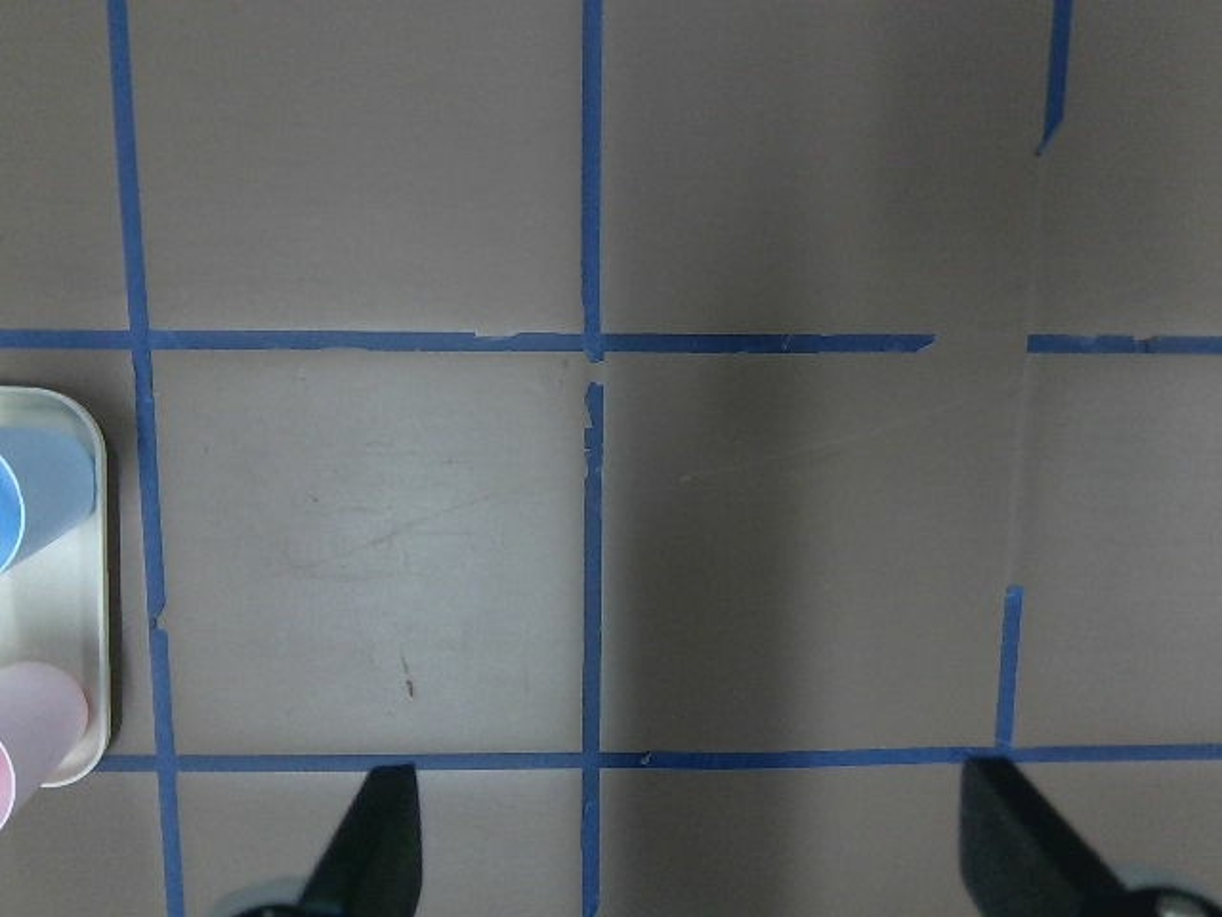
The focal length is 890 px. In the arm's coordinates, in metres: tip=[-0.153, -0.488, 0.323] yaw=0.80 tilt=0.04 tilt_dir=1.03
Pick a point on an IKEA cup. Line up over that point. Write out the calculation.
IKEA cup: pixel (48, 486)
Where the gripper would land: (619, 504)
Gap right in the image ≈ -0.271 m
Gap up in the image ≈ 0.027 m
Image right, in the arm's axes = (cos(yaw), sin(yaw)) = (cos(0.80), sin(0.80)) = (0.697, 0.717)
Image up, in the arm's axes = (-sin(yaw), cos(yaw)) = (-0.717, 0.697)
Move = gap right × image right + gap up × image up = -0.271 × (0.697, 0.717) + 0.027 × (-0.717, 0.697) = (-0.208, -0.175) m
Target = tip + move = (-0.153, -0.488) + (-0.208, -0.175) = (-0.361, -0.663) m
Distance to move = √((-0.208)² + (-0.175)²) = 0.272 m
Lined up to begin with (within 0.02 m)? 0.272 ≥ 0.02, so no
